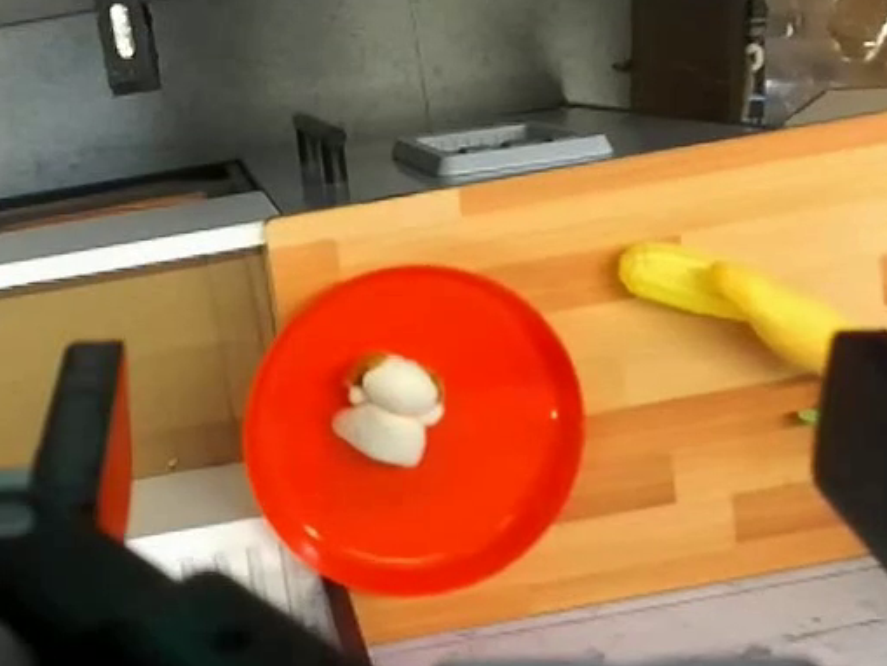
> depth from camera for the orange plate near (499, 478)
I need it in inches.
28.1 inches or so.
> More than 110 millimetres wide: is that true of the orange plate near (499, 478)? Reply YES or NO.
YES
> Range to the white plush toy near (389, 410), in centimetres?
It's 68.9 centimetres away.
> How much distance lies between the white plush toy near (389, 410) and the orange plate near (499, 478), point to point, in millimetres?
roughly 80 millimetres
